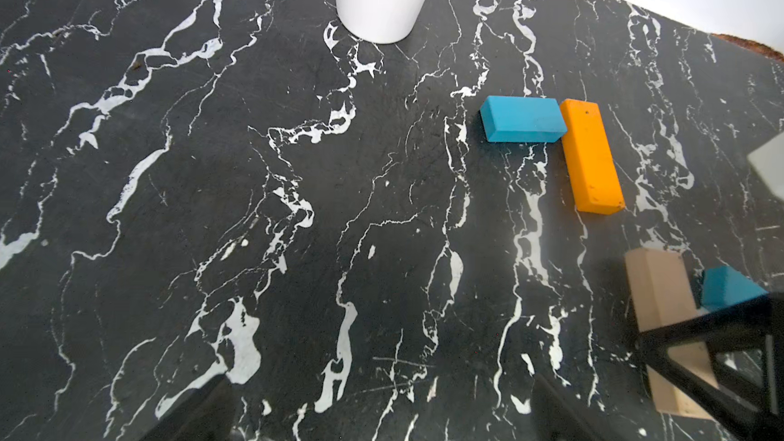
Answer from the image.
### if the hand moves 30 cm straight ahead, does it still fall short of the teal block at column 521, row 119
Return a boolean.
false

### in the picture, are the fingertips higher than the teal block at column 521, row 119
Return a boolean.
False.

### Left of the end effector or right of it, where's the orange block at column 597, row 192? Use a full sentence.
The orange block at column 597, row 192 is positioned to the gripper's right.

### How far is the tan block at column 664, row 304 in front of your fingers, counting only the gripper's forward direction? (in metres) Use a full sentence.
Along the tool axis, the tan block at column 664, row 304 sits beyond the tool tip by 0.078 m.

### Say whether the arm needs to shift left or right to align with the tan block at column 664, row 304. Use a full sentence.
To line up with the tan block at column 664, row 304, the gripper must shift right.

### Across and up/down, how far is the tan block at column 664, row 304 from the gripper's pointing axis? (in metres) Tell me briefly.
Move the gripper 0.167 m right and 0.038 m down.

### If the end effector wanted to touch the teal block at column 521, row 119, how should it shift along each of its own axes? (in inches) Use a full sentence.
It's 4.1 in right, 1.8 in up and 6.8 in forward in the gripper's frame.

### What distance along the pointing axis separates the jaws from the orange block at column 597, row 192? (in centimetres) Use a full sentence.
Projected onto the approach axis, the distance from the fingertips to the orange block at column 597, row 192 comes to 13.8 cm.

